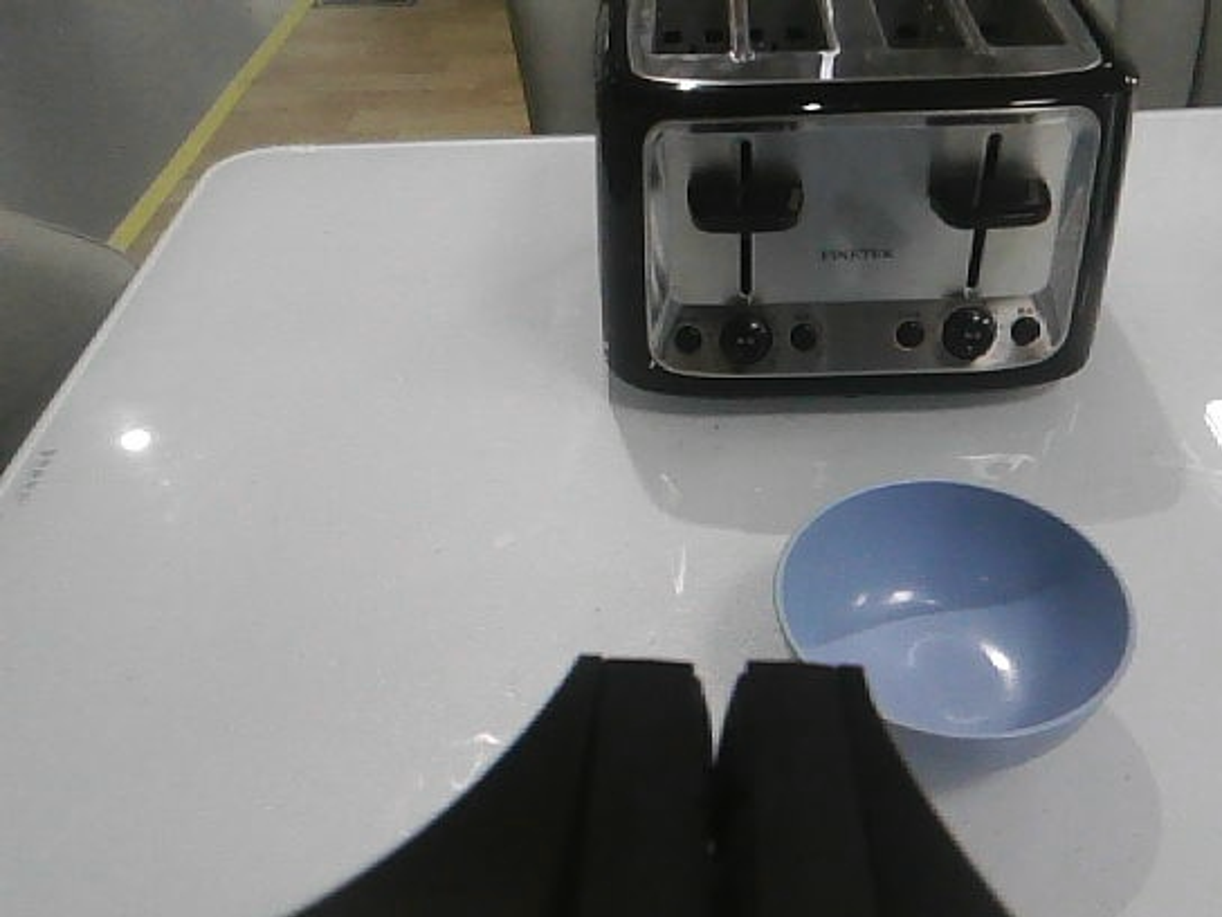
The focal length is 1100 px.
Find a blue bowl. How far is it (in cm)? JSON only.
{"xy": [985, 623], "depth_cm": 47.9}
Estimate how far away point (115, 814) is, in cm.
42.5
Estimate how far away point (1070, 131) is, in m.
0.509
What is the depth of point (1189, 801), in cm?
41.8
